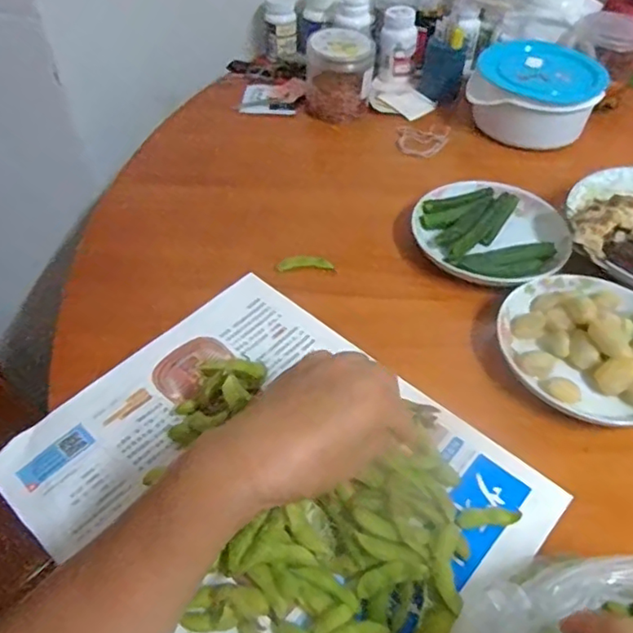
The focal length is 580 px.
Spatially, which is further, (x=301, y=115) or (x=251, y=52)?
(x=251, y=52)

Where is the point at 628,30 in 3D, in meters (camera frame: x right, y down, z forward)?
(0.404, -0.370, 0.747)

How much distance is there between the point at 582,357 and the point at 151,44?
2.429 ft

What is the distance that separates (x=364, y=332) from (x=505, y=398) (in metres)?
0.132

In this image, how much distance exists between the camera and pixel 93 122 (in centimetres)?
90.0

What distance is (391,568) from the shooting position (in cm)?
37.0

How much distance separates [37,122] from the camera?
85.1cm

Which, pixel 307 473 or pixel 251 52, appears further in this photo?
pixel 251 52

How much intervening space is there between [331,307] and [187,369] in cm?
14.3

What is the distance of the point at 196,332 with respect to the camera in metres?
0.514

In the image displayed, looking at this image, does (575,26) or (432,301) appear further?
(575,26)

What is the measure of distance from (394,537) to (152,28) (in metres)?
0.778

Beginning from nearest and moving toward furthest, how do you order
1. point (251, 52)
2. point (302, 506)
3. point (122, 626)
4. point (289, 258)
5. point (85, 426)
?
point (122, 626), point (302, 506), point (85, 426), point (289, 258), point (251, 52)

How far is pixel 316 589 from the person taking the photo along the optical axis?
1.198 feet

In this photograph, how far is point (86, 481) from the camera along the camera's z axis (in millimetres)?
422

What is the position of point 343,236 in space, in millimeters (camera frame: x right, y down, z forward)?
(29, -85, 609)

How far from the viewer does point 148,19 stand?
0.822 metres

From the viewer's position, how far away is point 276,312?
527mm

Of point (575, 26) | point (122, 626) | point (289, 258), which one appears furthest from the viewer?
point (575, 26)

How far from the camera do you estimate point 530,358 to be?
0.484 m

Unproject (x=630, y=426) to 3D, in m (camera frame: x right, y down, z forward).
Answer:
(0.241, 0.084, 0.443)

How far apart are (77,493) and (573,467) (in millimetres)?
372

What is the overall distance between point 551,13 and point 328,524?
2.468ft
